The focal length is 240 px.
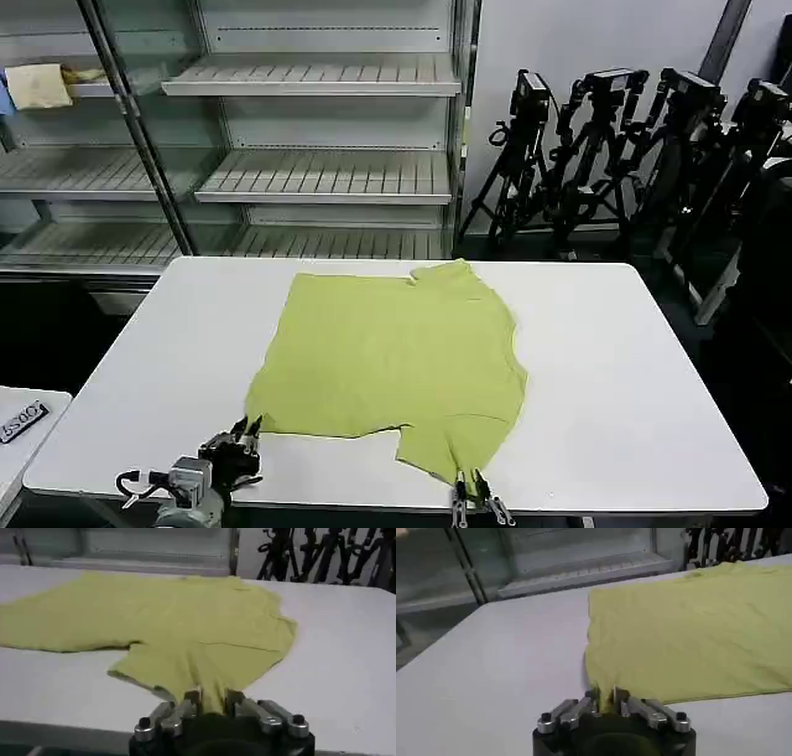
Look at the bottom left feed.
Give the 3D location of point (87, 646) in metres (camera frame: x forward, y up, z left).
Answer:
(0.308, -0.006, 0.142)

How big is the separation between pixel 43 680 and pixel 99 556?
128.0cm

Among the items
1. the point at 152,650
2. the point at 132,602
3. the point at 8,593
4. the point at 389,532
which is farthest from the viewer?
the point at 389,532

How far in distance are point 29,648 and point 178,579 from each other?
1.245 ft

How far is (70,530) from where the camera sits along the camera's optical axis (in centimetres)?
137.6

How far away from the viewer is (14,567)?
769 millimetres

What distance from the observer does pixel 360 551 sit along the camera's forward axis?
1264mm

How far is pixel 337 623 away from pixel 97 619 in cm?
39.0

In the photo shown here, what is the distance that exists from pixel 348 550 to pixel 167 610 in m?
1.24

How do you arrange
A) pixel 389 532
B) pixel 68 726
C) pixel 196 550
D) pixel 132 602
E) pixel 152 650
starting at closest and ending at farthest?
pixel 68 726, pixel 152 650, pixel 132 602, pixel 389 532, pixel 196 550

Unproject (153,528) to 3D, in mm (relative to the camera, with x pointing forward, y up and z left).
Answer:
(1427, 674, 263)

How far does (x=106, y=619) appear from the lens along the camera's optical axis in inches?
14.98

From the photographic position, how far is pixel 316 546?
1168 mm

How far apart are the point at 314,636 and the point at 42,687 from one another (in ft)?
1.13

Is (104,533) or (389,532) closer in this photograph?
(389,532)

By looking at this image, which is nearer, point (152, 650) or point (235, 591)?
point (152, 650)

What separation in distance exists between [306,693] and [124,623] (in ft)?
0.90

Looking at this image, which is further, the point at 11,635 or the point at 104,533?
the point at 104,533

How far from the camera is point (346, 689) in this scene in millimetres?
229

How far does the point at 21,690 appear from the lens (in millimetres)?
238

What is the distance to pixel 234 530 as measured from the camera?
959 mm

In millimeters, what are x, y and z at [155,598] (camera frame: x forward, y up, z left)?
(477, 87, 84)

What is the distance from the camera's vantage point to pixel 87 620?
0.38 metres
